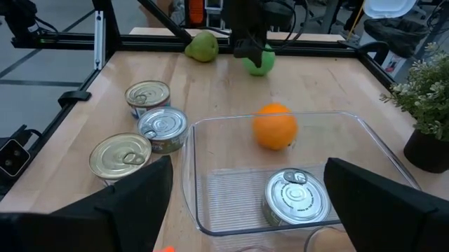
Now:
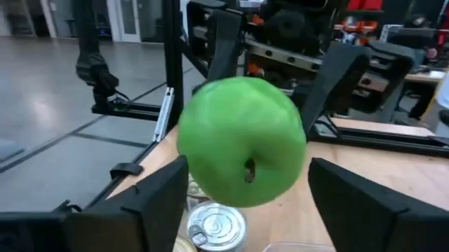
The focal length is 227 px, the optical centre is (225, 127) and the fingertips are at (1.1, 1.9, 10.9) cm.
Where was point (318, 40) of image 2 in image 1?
out of view
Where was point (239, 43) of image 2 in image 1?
out of view
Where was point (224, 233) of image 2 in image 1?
[170, 128]
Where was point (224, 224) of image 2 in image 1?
[169, 122]
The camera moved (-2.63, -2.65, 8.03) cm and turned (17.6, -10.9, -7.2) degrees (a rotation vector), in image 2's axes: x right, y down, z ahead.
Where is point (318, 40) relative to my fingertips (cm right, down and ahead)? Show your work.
Match in image 1: out of view, so can't triangulate
Estimated depth ≈ 17.9 cm
Right of the camera = (x − centre x) × depth ÷ focal length = (318 − 225) × 17.9 ÷ 227 = 7.3 cm
Down from the camera = (y − centre y) × depth ÷ focal length = (40 − 127) × 17.9 ÷ 227 = -6.9 cm
From the fingertips = (right, down, depth) − fingertips = (7.3, -6.9, 17.9) − (1.1, 1.9, 10.9) = (6.2, -8.8, 7.0) cm
Between the fingers? no
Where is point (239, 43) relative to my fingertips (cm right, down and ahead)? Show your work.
Match in image 1: out of view, so can't triangulate
Estimated depth ≈ 18.0 cm
Right of the camera = (x − centre x) × depth ÷ focal length = (239 − 225) × 18.0 ÷ 227 = 1.1 cm
Down from the camera = (y − centre y) × depth ÷ focal length = (43 − 127) × 18.0 ÷ 227 = -6.7 cm
From the fingertips = (right, down, depth) − fingertips = (1.1, -6.7, 18.0) − (1.1, 1.9, 10.9) = (0.0, -8.6, 7.1) cm
Between the fingers? no
